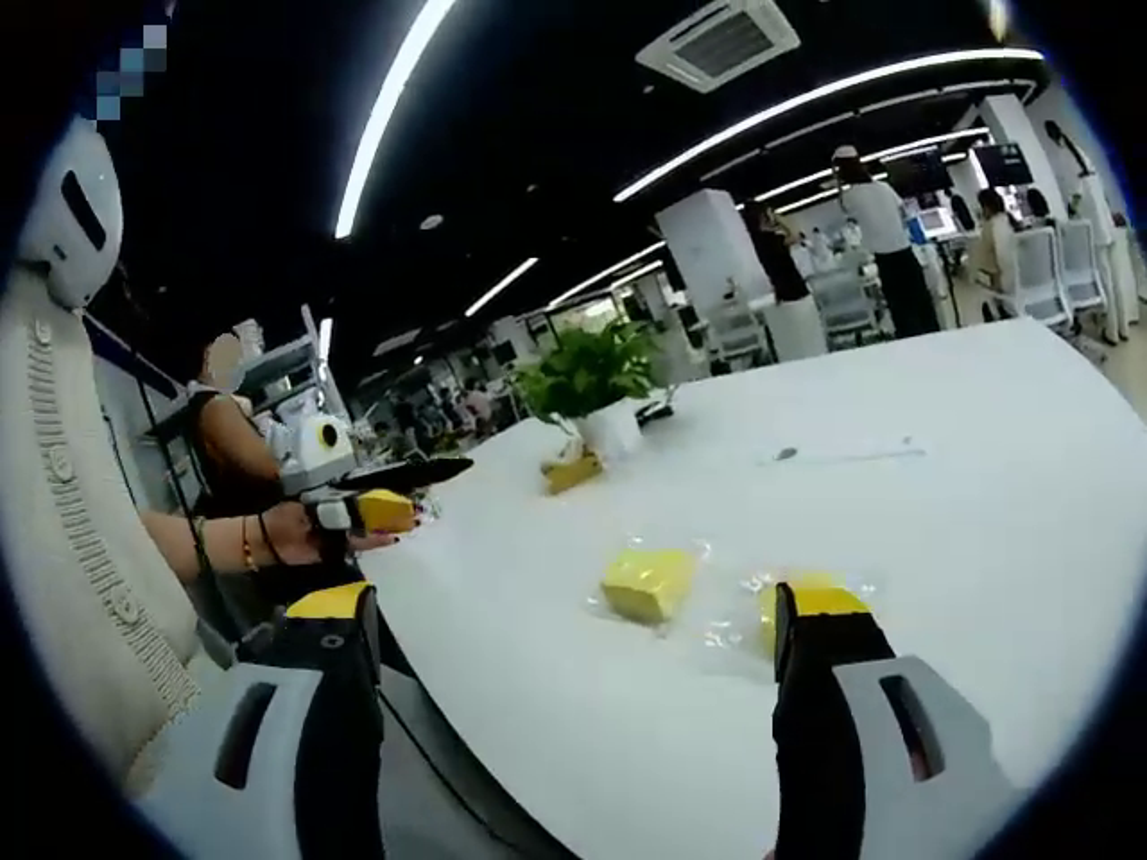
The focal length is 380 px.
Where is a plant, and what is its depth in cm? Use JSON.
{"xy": [592, 371], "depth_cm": 85.2}
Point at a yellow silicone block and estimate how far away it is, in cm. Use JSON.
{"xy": [647, 583], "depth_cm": 36.9}
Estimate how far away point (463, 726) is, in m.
0.288
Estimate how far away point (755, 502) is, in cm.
48.2
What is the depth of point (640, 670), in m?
0.301
